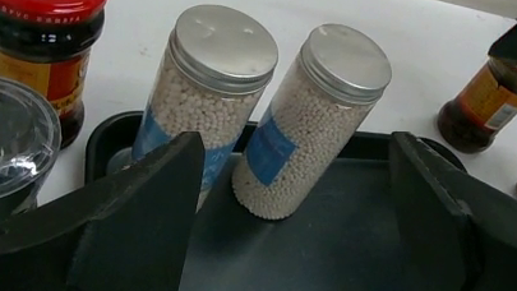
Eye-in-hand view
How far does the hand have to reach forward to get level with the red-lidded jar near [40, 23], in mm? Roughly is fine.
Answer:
approx. 102 millimeters
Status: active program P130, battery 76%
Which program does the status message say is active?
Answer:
The active program is P130.
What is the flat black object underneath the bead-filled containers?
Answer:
A black tray
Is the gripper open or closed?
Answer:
The gripper is open.
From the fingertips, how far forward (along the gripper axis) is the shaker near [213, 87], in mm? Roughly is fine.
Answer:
approx. 77 millimeters
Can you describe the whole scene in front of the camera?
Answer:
Two clear containers with silver lids, filled with small pale beads, lean at an angle in a black tray on a white surface. A jar with a red lid and a clear, glass-like vessel are on the left, and another dark container with an orange and yellow label is on the right. Dark gripper fingers reach in from the lower left and right.
